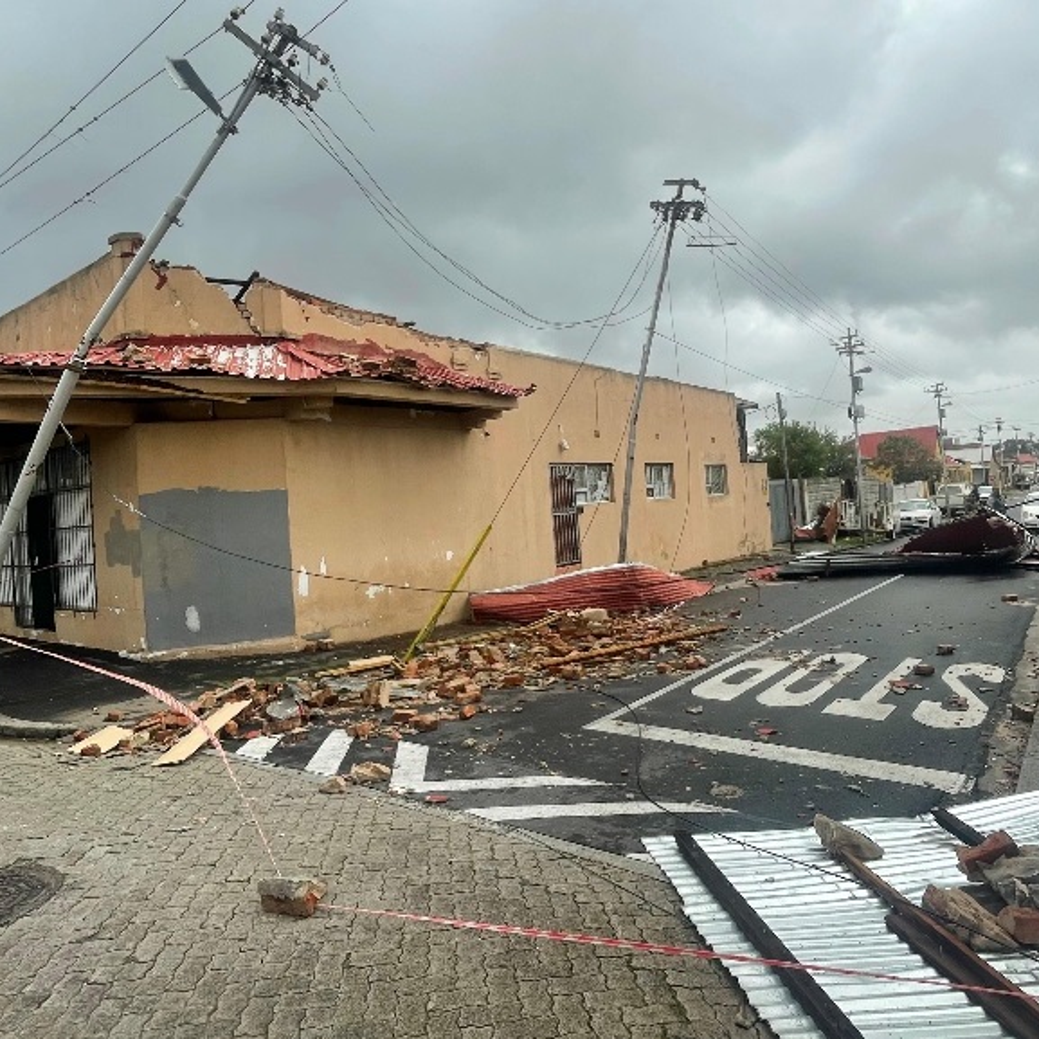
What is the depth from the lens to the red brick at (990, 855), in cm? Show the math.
Edge pixels: (959, 870), (1010, 836)
True span across the view ≈ 27.7 cm
Span in pixels = √((1010 - 959)² + (870 - 836)²) = 61 px
Focal length ≈ 900 px
Depth = focal length × true span / span in pixels = 900 × 27.7 / 61 = 408.7 cm
